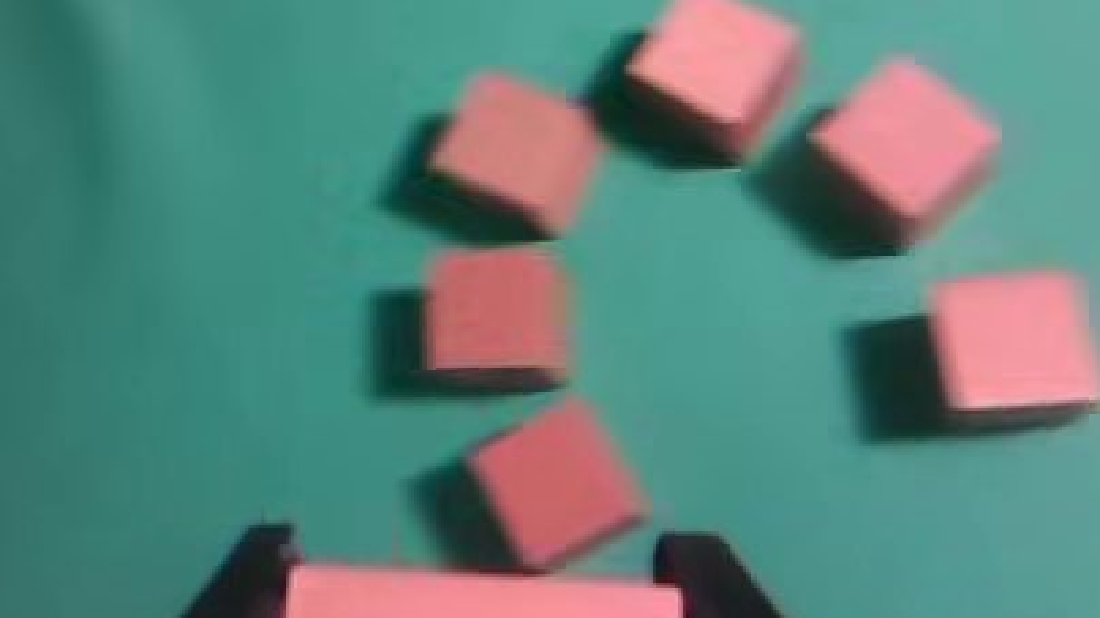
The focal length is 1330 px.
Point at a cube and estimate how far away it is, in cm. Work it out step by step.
Location: (905, 140)
Edge pixels: (858, 194), (961, 98)
Size in pixels = √((961 − 858)² + (194 − 98)²) = 141 px
Physical size ≈ 3.4 cm
Depth = focal length × physical size ÷ size in pixels = 1330 × 3.4 ÷ 141 = 32.1 cm
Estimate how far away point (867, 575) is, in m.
0.327
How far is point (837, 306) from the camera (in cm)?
34.7
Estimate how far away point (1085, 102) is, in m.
0.348
